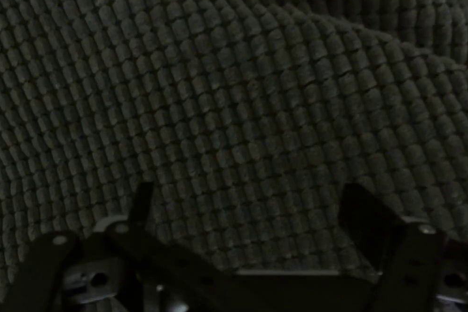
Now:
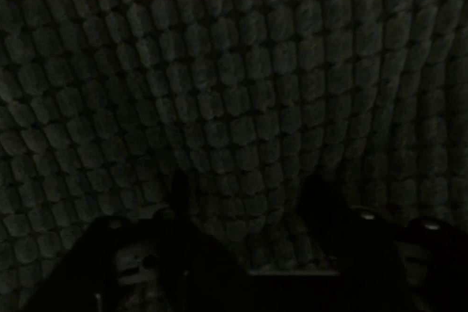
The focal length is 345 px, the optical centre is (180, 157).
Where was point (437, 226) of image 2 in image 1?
on the gripper
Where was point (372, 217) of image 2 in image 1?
on the gripper
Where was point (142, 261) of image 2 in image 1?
on the gripper
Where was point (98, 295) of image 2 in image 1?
on the gripper
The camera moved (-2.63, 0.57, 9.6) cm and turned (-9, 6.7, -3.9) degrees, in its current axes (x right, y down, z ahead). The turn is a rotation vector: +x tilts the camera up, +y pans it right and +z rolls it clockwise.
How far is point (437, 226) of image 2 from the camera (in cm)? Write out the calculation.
Match in image 1: it moves with the camera, so can't triangulate
Estimated depth ≈ 11.4 cm
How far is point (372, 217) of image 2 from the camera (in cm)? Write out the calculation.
Match in image 1: it moves with the camera, so can't triangulate
Estimated depth ≈ 12.4 cm
